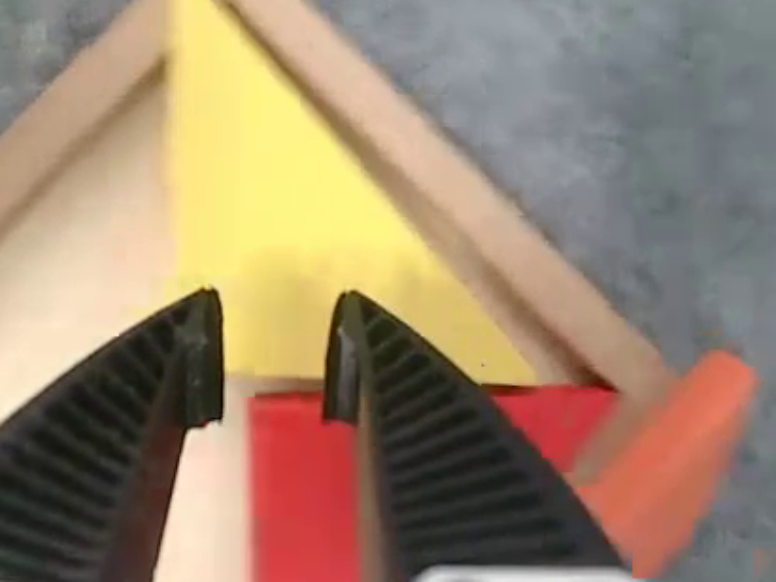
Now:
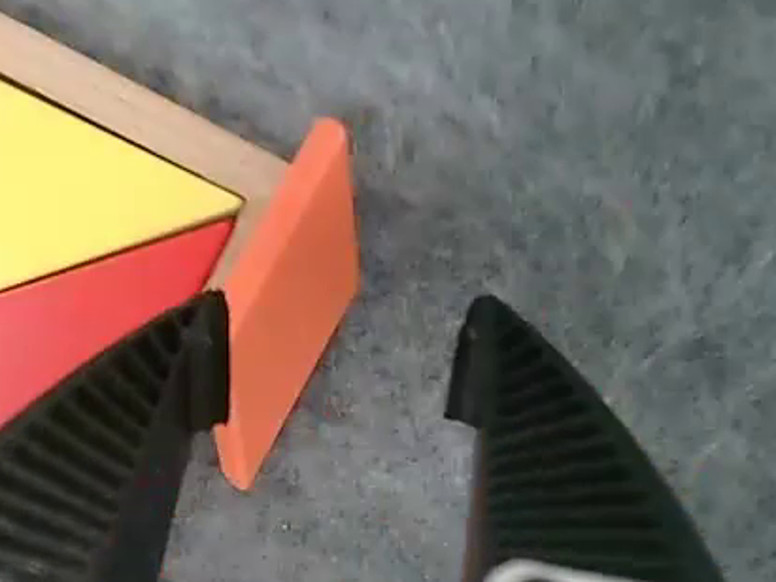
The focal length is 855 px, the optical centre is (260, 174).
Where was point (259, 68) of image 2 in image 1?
[639, 270]
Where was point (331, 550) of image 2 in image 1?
out of view
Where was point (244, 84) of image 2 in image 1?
[620, 280]
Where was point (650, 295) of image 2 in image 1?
out of view
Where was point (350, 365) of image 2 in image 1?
out of view
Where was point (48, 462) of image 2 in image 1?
on the gripper
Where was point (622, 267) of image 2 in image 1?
out of view
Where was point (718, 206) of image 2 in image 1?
out of view
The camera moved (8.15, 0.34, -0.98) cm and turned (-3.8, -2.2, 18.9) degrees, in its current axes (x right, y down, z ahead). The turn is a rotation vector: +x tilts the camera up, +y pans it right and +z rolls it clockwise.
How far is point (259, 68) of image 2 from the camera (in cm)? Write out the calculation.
In image 1: (639, 270)
Lens distortion: small
Without the rotation = (639, 270) rotated by (3.8, 2.2, -18.9) degrees = (680, 80)
Disparity in x = 680 - 259 = 421 px
Pixels from centre = 680 - 260 = 420 px
Depth = (focal length * move right - pixels from centre * move ahead) / disparity = (855 * 8.15 - 420 * (-0.98)) / 421 = (6968.25 - (-411.6)) / 421 = 7379.85 / 421 = 17.5 cm
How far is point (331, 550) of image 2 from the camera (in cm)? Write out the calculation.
In image 1: out of view, so can't triangulate
Depth: about 17.9 cm
